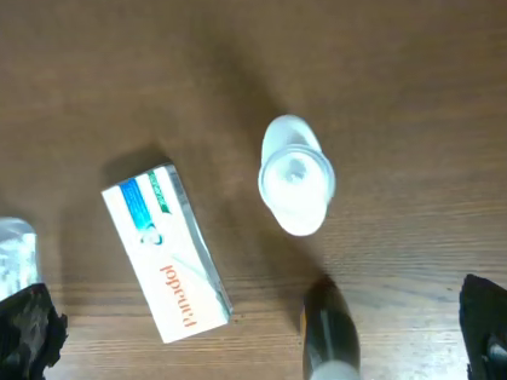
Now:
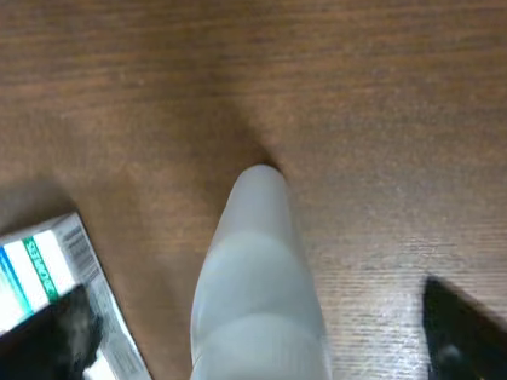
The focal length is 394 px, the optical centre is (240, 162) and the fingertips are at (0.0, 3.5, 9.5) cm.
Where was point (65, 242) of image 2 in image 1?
[171, 176]
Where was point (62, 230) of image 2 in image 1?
[169, 169]
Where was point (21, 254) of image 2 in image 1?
[146, 183]
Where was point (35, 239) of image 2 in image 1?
[154, 172]
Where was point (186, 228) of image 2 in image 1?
[242, 170]
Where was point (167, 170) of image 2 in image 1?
[228, 136]
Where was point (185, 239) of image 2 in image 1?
[241, 178]
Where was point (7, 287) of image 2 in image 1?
[136, 204]
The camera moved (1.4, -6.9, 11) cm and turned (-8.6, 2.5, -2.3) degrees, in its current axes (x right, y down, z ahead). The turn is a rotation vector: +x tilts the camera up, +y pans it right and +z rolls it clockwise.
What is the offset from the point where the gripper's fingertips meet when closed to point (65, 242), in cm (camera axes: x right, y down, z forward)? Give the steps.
In image 1: (171, 176)
Lens distortion: small
With the camera's turn undone = (171, 176) rotated by (8.6, -2.5, 2.3) degrees = (153, 113)
Shift in y = 113 - 242 = -129 px
Pixels from centre = 113 - 162 = -49 px
Depth = (focal length · move down - pixels from centre · move ahead) / shift = (394 · (-6.9) - (-49) · 11) / (-129) = (-2718.6 - (-539)) / (-129) = -2179.6 / (-129) = 16.9 cm
Right of the camera = (x - centre x) · depth / focal length = (65 - 240) · 16.9 / 394 = -7.5 cm
Down from the camera = (y - centre y) · depth / focal length = (242 - 162) · 16.9 / 394 = 3.4 cm
From the fingertips = (right, down, depth) - fingertips = (-7.5, 3.4, 16.9) - (0.0, 3.5, 9.5) = (-7.5, -0.1, 7.4) cm
Between the fingers? no
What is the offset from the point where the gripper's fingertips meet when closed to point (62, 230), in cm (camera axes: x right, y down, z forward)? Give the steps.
In image 1: (169, 169)
Lens distortion: small
With the camera's turn undone = (169, 169) rotated by (8.6, -2.5, 2.3) degrees = (151, 106)
Shift in y = 106 - 230 = -124 px
Pixels from centre = 106 - 162 = -56 px
Depth = (focal length · move down - pixels from centre · move ahead) / shift = (394 · (-6.9) - (-56) · 11) / (-124) = (-2718.6 - (-616)) / (-124) = -2102.6 / (-124) = 17.0 cm
Right of the camera = (x - centre x) · depth / focal length = (62 - 240) · 17.0 / 394 = -7.7 cm
Down from the camera = (y - centre y) · depth / focal length = (230 - 162) · 17.0 / 394 = 2.9 cm
From the fingertips = (right, down, depth) - fingertips = (-7.7, 2.9, 17.0) - (0.0, 3.5, 9.5) = (-7.7, -0.6, 7.5) cm
Between the fingers? no
